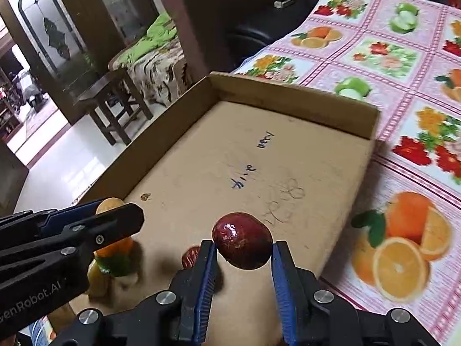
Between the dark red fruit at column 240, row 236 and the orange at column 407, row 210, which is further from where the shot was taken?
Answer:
orange
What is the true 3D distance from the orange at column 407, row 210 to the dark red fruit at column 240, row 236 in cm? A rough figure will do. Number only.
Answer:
14
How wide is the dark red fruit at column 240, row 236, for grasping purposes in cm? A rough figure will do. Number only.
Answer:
3
